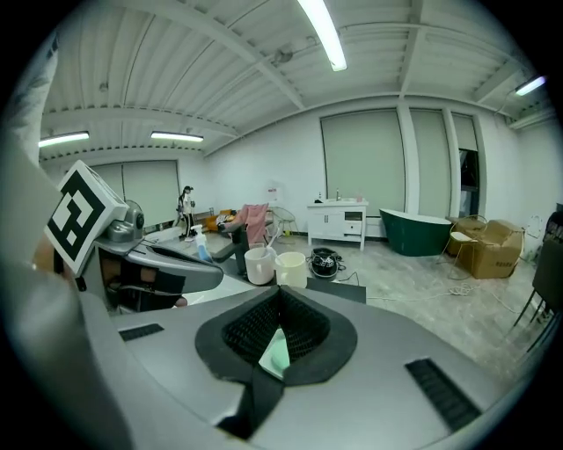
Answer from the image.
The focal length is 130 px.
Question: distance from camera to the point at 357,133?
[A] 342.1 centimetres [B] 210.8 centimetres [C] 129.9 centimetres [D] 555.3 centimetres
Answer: [B]

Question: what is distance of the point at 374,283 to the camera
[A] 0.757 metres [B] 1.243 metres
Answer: [B]

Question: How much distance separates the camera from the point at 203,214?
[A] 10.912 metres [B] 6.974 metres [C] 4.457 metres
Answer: [C]

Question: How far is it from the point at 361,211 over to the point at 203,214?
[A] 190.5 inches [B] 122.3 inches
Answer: [A]

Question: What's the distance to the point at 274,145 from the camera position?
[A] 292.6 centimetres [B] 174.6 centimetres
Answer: [A]

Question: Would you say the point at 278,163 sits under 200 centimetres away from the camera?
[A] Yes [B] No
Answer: [B]

